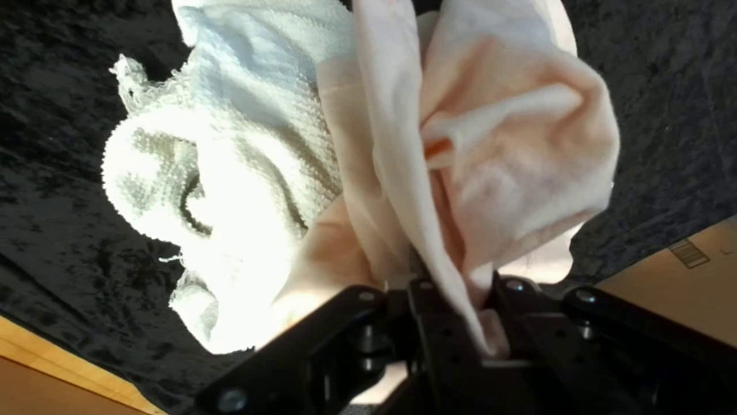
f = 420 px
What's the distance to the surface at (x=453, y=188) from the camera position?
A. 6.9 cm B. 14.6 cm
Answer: B
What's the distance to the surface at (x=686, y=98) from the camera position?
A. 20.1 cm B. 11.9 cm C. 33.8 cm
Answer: C
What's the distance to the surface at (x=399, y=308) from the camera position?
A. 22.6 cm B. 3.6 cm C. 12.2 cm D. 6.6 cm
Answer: C
